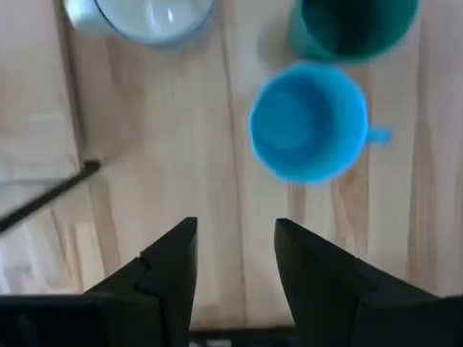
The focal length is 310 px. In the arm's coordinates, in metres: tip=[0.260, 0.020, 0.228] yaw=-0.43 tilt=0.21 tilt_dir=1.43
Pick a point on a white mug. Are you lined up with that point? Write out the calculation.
White mug: at (153, 22)
Spot straight below the gripper: (232, 162)
Offset right in the picture ≈ -0.055 m
Offset up in the picture ≈ 0.108 m
Picture right, in the arm's axes = (cos(yaw), sin(yaw)) = (cos(-0.43), sin(-0.43)) = (0.909, -0.417)
Picture up, in the arm's axes = (-sin(yaw), cos(yaw)) = (0.417, 0.909)
Move = offset right × picture right + offset up × picture up = -0.055 × (0.909, -0.417) + 0.108 × (0.417, 0.909) = (-0.005, 0.121) m
Target = tip + move = (0.260, 0.020) + (-0.005, 0.121) = (0.255, 0.141) m
Length of the move = √((-0.005)² + 0.121²) = 0.121 m
Lined up (within 0.02 m)? 0.121 ≥ 0.02, so no
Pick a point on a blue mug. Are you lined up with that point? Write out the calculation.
Blue mug: at (310, 131)
Spot straight below the gripper: (232, 162)
Offset right in the picture ≈ 0.079 m
Offset up in the picture ≈ 0.033 m
Picture right, in the arm's axes = (cos(yaw), sin(yaw)) = (cos(-0.43), sin(-0.43)) = (0.909, -0.417)
Picture up, in the arm's axes = (-sin(yaw), cos(yaw)) = (0.417, 0.909)
Move = offset right × picture right + offset up × picture up = 0.079 × (0.909, -0.417) + 0.033 × (0.417, 0.909) = (0.086, -0.003) m
Target = tip + move = (0.260, 0.020) + (0.086, -0.003) = (0.346, 0.017) m
Length of the move = √(0.086² + (-0.003)²) = 0.086 m
Lined up (within 0.02 m)? 0.086 ≥ 0.02, so no
